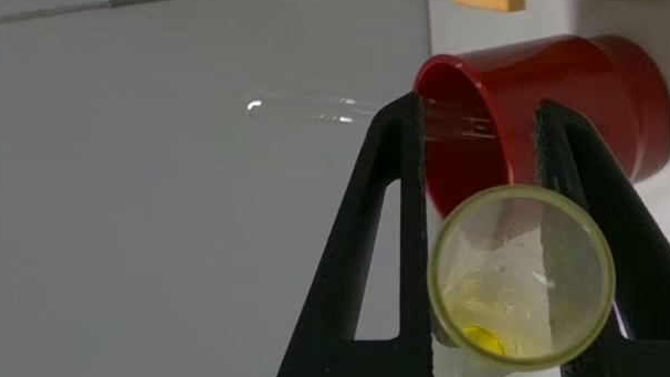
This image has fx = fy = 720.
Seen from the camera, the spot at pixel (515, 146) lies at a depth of 257 mm.
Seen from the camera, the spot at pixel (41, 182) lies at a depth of 419 mm.
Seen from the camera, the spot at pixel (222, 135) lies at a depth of 450 mm.
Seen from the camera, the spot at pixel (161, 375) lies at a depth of 493 mm.
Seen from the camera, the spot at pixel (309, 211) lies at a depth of 493 mm.
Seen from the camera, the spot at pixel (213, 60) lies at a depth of 431 mm.
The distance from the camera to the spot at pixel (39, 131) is 409 mm.
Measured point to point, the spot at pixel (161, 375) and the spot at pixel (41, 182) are 154 mm apart.
